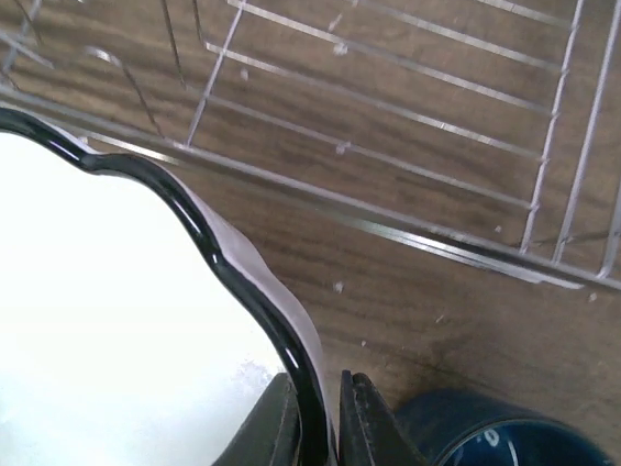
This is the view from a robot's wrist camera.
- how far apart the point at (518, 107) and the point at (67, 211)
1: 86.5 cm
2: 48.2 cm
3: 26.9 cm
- 3
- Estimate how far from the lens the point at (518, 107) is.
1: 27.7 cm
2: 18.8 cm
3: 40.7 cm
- 1
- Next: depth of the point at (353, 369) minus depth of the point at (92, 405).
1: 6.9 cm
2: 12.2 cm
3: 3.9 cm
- 2
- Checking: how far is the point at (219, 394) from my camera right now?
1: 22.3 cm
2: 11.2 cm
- 2
